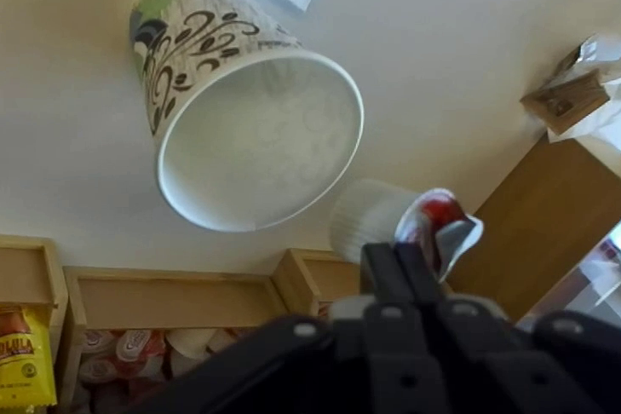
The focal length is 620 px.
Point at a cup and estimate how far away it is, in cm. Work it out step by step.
Position in the image: (254, 103)
Opposite edges: (130, 39), (325, 191)
Size in the image = sqrt((325 - 130)**2 + (191 - 39)**2) = 247 px
True size ~ 11.8 cm
Depth = focal length * true size / size in the image = 620 * 11.8 / 247 = 29.6 cm
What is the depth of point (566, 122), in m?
0.482
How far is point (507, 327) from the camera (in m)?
0.123
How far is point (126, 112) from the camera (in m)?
0.353
